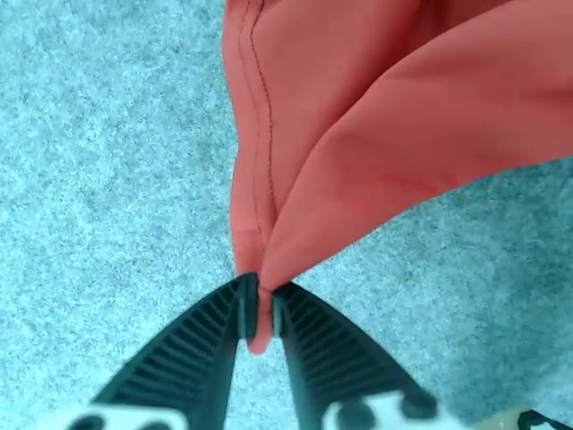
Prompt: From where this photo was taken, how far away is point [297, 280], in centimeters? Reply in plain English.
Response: In camera coordinates, point [297, 280] has a depth of 22.5 cm.

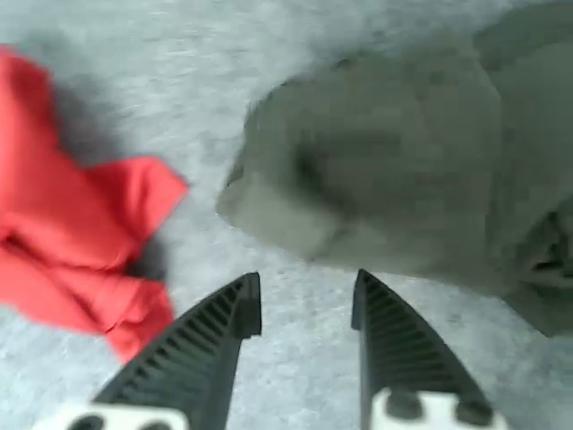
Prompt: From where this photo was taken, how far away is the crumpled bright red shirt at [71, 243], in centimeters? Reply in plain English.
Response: In camera coordinates, the crumpled bright red shirt at [71, 243] has a depth of 20.2 cm.

